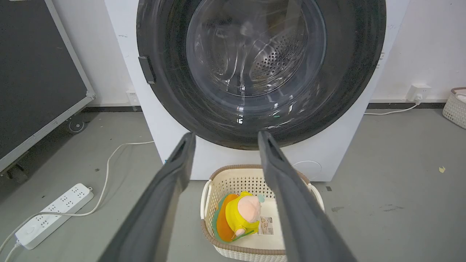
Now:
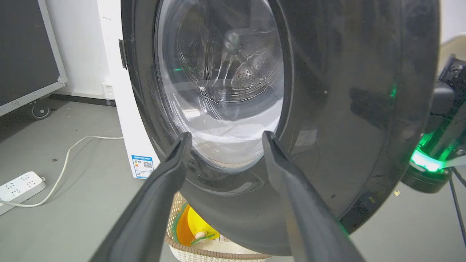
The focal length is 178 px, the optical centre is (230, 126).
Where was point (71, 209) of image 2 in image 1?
[119, 214]
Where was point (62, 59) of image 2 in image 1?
[86, 75]
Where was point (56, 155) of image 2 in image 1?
[97, 165]
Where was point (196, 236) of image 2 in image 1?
[237, 233]
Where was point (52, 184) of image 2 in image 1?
[99, 193]
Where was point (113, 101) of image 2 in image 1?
[139, 106]
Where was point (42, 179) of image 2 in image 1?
[89, 189]
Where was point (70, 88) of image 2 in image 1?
[98, 100]
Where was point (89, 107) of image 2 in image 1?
[118, 115]
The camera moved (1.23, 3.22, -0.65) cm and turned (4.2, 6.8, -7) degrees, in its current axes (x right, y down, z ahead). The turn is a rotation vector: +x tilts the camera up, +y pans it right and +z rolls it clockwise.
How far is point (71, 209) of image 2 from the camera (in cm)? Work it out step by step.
Same point in image 1: (119, 214)
Lens distortion: too large to triangulate
Depth by eye ≈ 55.1 cm
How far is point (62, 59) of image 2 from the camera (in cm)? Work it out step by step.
Same point in image 1: (86, 75)
Lens distortion: too large to triangulate
Depth by eye ≈ 95.1 cm
